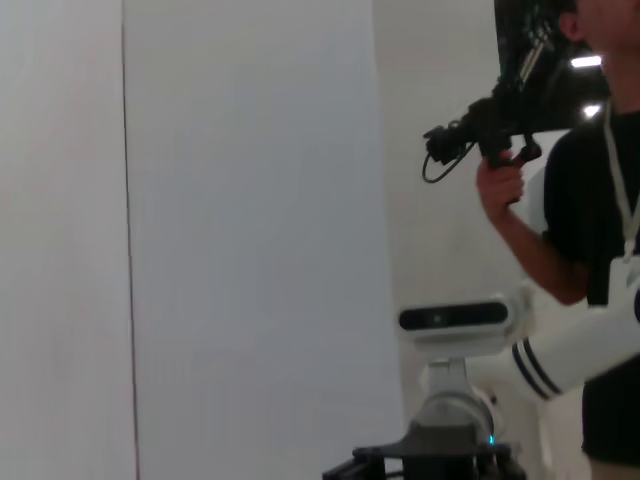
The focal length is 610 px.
**Question:** Find the person. Give the pixel, then the depth in centimeters.
**Answer:** (585, 200), 98.3 centimetres

**Question:** Say the depth of the spot at (434, 51). Reply in plain English.
**Answer:** In camera coordinates, the spot at (434, 51) has a depth of 172.9 centimetres.

**Question:** Given 200 centimetres, is the spot at (298, 162) nearer the camera than that? Write 1 for yes and 0 for no.
**Answer:** 1

